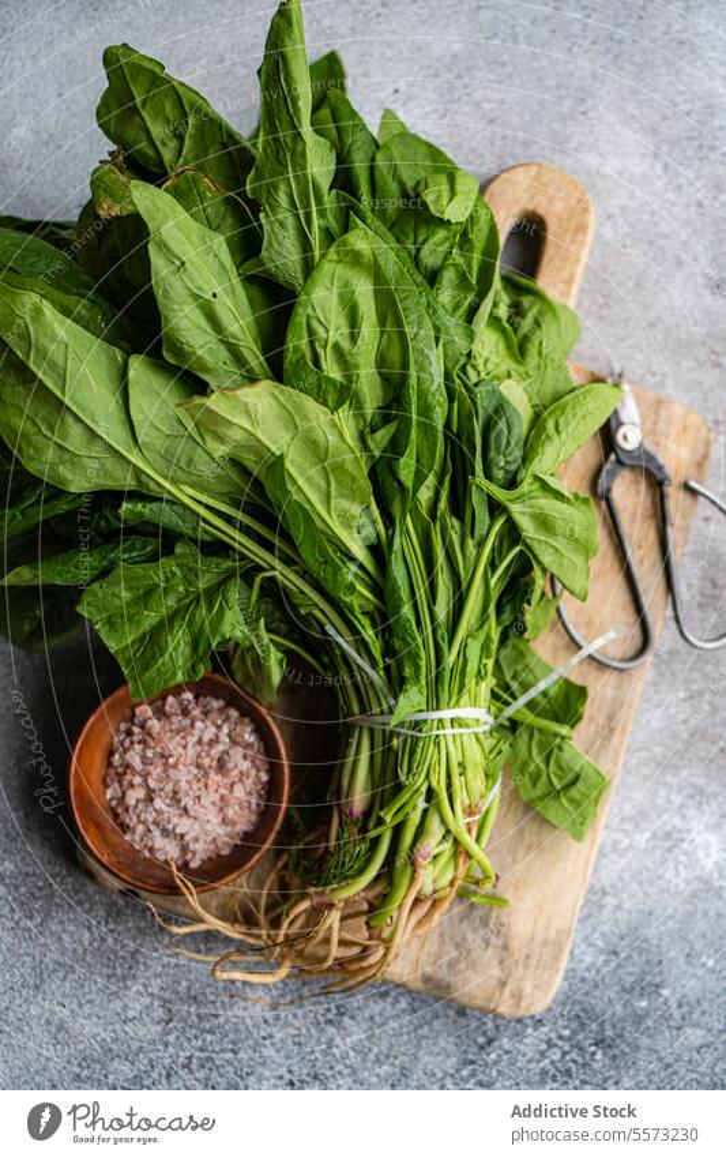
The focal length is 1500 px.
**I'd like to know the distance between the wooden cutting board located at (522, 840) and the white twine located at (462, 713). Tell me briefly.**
approx 8.3 cm

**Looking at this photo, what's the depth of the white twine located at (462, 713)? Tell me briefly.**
Depth: 55.7 cm.

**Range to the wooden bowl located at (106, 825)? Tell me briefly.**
Close to 58.8 cm.

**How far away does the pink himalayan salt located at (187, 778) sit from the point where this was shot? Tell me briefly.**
Maybe 58.2 cm.

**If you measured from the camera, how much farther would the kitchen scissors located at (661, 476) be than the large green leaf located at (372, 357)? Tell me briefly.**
I'd say 10.1 cm.

